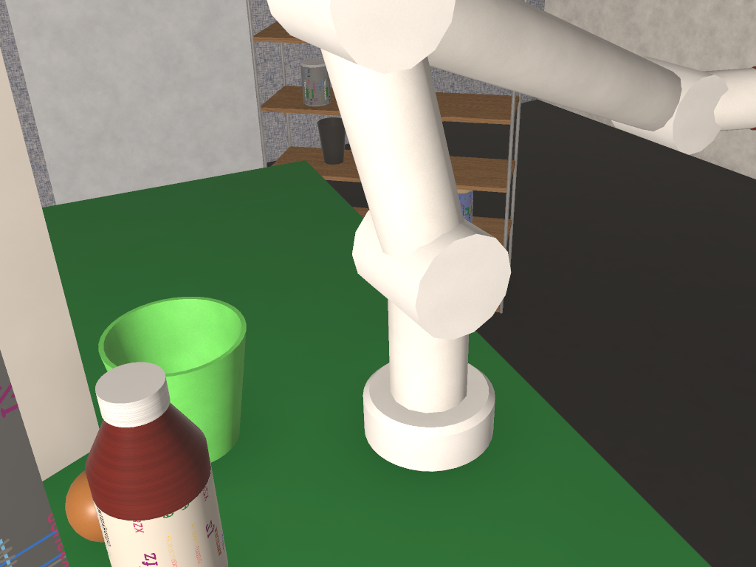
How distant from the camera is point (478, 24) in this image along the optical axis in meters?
0.403

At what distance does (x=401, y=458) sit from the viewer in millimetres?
489

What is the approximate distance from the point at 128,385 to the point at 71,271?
16.53 inches

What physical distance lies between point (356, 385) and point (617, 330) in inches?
68.43

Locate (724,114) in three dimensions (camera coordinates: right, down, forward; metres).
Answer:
(0.277, -0.135, 0.641)

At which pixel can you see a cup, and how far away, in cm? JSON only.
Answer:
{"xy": [185, 347], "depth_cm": 53.5}

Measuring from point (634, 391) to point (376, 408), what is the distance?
1.589m

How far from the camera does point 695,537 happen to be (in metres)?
1.550

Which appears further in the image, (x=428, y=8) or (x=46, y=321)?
(x=46, y=321)

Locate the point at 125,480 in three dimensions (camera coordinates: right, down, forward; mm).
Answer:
(-110, 86, 349)

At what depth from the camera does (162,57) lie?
7.945 feet

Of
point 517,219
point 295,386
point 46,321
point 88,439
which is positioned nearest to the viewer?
point 46,321

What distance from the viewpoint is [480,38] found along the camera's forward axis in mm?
410

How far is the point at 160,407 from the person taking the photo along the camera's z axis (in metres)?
0.350

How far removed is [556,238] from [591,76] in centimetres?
219.7

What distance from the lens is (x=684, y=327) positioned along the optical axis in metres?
2.179

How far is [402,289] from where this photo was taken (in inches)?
17.04
